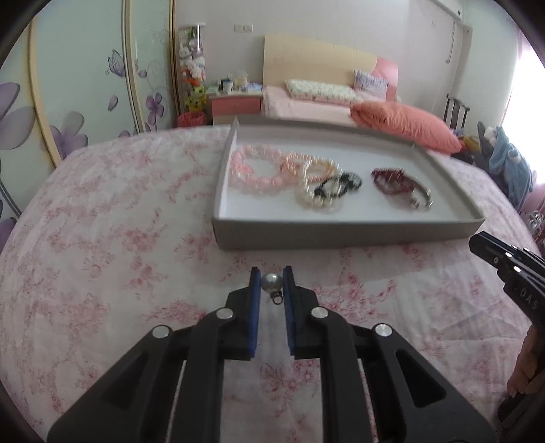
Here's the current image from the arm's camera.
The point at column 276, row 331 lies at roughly 125 millimeters from the camera.
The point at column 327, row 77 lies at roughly 1701 millimeters from the camera.
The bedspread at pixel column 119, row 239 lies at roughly 163 millimeters from the camera.
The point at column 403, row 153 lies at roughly 318 millimeters from the camera.
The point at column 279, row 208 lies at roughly 201 millimeters from the camera.
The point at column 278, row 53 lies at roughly 1516 millimeters from the camera.
